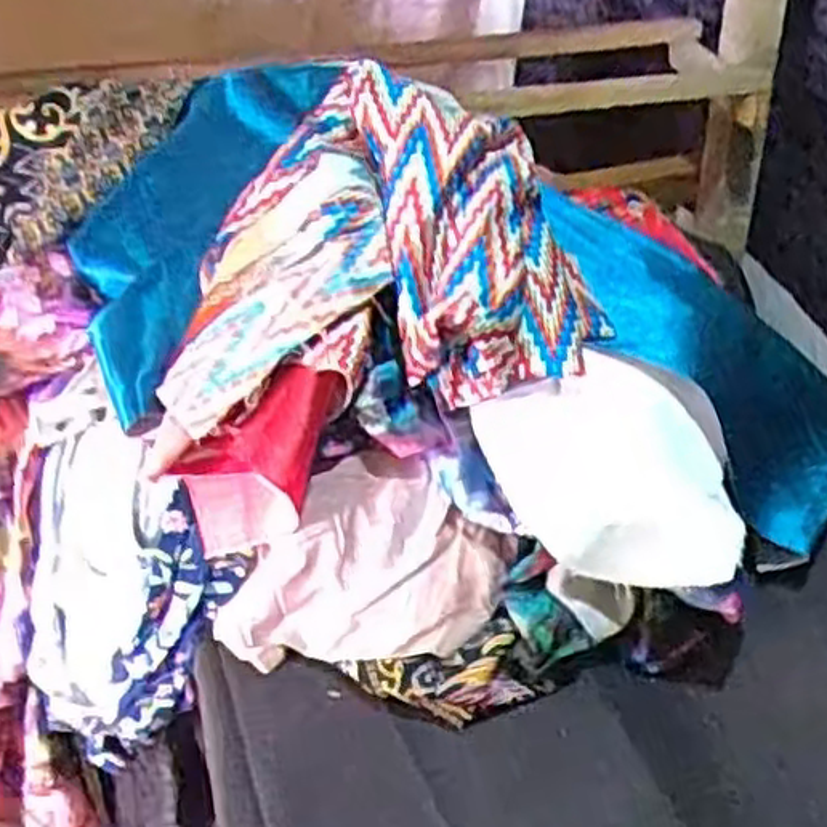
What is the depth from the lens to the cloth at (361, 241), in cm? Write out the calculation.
Opposite edges: (189, 331), (612, 331)
Actual span parallel to the image plane ≈ 26.5 cm
Span in pixels = 612 − 189 = 423 px
Focal length ≈ 1040 px
Distance = focal length × actual span ÷ span in pixels = 1040 × 26.5 ÷ 423 = 65.2 cm
